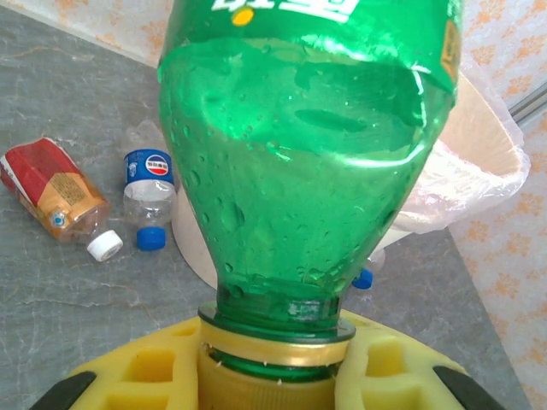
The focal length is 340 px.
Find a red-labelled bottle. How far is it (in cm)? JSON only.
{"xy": [55, 192], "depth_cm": 31.2}
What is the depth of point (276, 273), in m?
0.07
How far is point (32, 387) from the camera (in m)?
0.27
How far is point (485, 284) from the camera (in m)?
0.78
